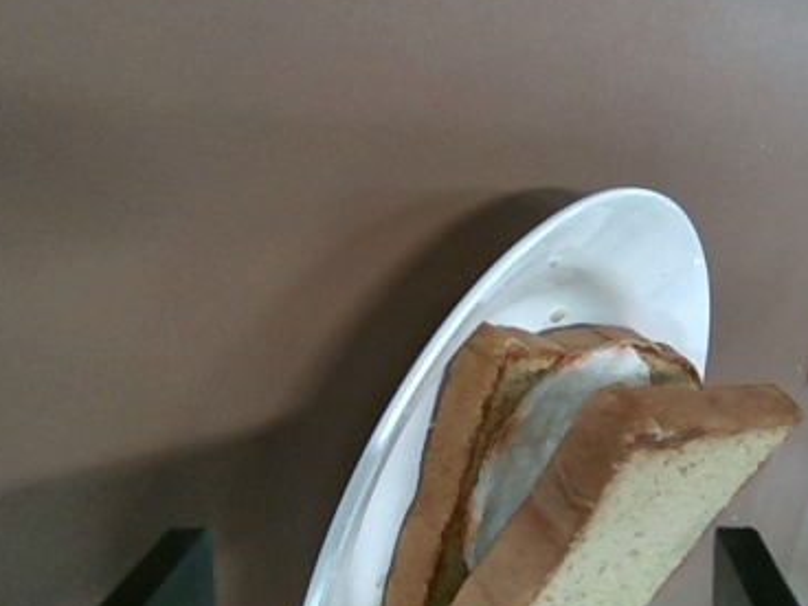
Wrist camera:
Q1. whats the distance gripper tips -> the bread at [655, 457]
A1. approx 2.8 in

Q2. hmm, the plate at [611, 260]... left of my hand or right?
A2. From what I can see, right.

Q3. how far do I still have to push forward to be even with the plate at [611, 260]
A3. 4.9 in more.

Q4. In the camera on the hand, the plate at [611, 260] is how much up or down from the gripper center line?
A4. Roughly 1.6 in up.

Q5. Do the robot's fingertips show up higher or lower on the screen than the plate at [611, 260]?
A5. The robot's fingertips are lower in the photo.

